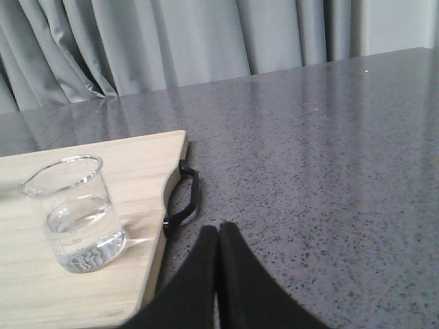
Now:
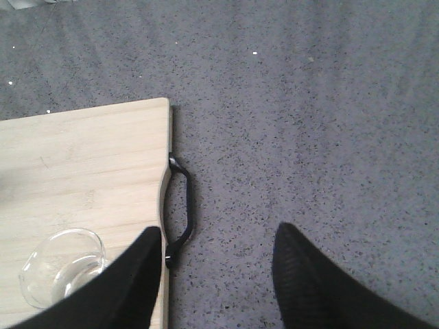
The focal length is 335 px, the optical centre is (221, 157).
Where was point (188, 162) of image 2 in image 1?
[198, 172]
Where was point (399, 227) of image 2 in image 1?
[412, 202]
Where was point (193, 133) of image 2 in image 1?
[206, 155]
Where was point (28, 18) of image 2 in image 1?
[80, 106]
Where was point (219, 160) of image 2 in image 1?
[228, 169]
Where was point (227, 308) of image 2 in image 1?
hidden
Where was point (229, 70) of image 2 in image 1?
[243, 120]
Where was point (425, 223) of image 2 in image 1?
out of view
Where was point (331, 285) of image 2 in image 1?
on the gripper
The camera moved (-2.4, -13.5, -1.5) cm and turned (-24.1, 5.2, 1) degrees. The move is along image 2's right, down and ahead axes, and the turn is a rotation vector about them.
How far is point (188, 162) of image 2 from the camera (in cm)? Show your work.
Match in image 1: (198, 172)
Lens distortion: small
With the camera's turn undone = (198, 172) rotated by (24.1, -5.2, -1) degrees = (163, 25)
Shift in y = 25 - 162 = -137 px
Pixels from centre = 25 - 157 = -132 px
Depth = (focal length × move down - pixels from centre × move ahead) / shift = (335 × (-13.5) - (-132) × (-1.5)) / (-137) = (-4522.5 - 198) / (-137) = -4720.5 / (-137) = 34.5 cm
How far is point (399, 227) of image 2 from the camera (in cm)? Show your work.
Match in image 1: (412, 202)
Lens distortion: small
With the camera's turn undone = (412, 202) rotated by (24.1, -5.2, -1) degrees = (379, 56)
Shift in y = 56 - 227 = -171 px
Pixels from centre = 56 - 157 = -101 px
Depth = (focal length × move down - pixels from centre × move ahead) / shift = (335 × (-13.5) - (-101) × (-1.5)) / (-171) = (-4522.5 - 151.5) / (-171) = -4674 / (-171) = 27.3 cm
